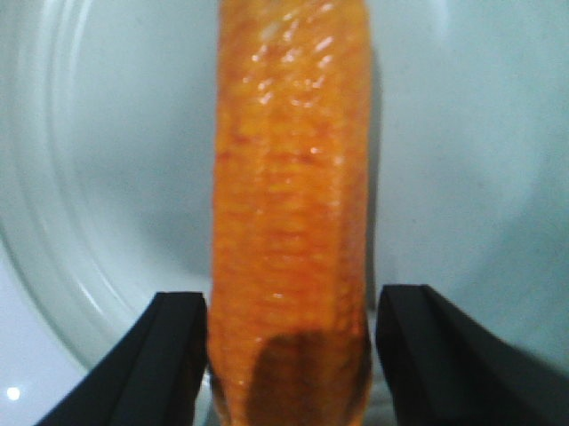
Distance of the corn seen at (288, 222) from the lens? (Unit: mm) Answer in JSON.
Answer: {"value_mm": 92}
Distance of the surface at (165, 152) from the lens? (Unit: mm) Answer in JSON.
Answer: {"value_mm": 143}
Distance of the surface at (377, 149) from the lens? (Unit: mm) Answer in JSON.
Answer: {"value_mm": 124}
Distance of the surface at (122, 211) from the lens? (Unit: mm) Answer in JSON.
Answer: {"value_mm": 151}
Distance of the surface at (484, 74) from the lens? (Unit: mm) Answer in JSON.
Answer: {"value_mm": 113}
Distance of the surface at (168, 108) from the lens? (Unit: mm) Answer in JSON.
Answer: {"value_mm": 139}
